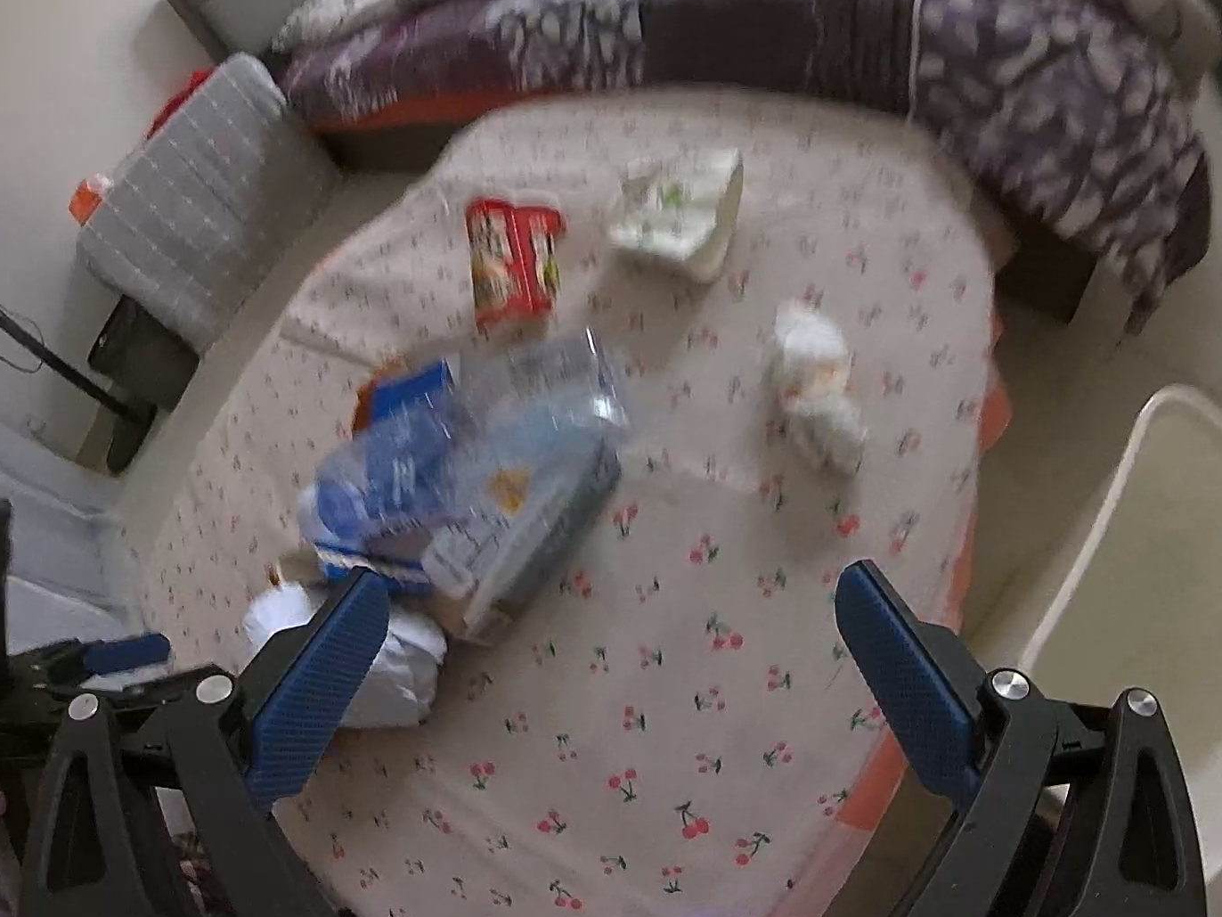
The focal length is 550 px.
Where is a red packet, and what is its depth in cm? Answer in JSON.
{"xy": [512, 261], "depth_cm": 33.4}
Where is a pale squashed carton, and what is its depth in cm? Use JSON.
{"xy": [681, 208], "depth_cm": 32.1}
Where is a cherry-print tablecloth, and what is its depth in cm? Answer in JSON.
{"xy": [659, 684], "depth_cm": 22.8}
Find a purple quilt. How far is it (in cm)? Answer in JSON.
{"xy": [802, 16], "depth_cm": 36.0}
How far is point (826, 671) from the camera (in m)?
0.205
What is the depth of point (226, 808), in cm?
4.2
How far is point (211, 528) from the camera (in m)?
0.398
